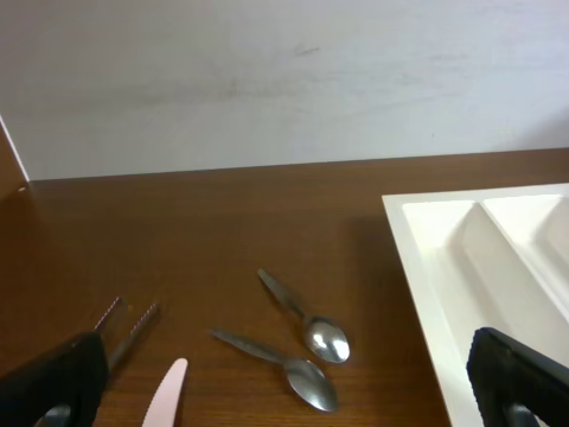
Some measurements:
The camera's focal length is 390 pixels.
Estimate the distance from the camera to the surface at <270, 95>.
[a] 57.3 cm
[b] 101.2 cm
Answer: [a] 57.3 cm
Looking at this photo, what's the depth of the surface at <365, 304>?
[a] 33.6 cm
[b] 70.1 cm
Answer: [a] 33.6 cm
Compute the depth of the surface at <373, 183> in camera coordinates.
[a] 91.5 cm
[b] 53.4 cm
Answer: [b] 53.4 cm
What's the distance to the surface at <510, 357> from the camera position?
[a] 15.1 cm
[b] 4.0 cm
[c] 29.3 cm
[d] 7.8 cm
Answer: [d] 7.8 cm
Please report the distance between the lens and the surface at <127, 319>.
[a] 61.9 cm
[b] 108.2 cm
[c] 35.4 cm
[d] 189.1 cm
Answer: [c] 35.4 cm
distance the surface at <97, 158> and the surface at <365, 304>
[a] 107.5 cm
[b] 52.4 cm
Answer: [b] 52.4 cm
Not the pixel distance, the real one: how far is the surface at <257, 109> from the surface at <510, 357>?
[a] 34.0 cm
[b] 54.7 cm
[c] 141.5 cm
[d] 88.0 cm
Answer: [b] 54.7 cm
The surface at <257, 109> is how far from the camera?
[a] 29.3 cm
[b] 58.4 cm
Answer: [b] 58.4 cm
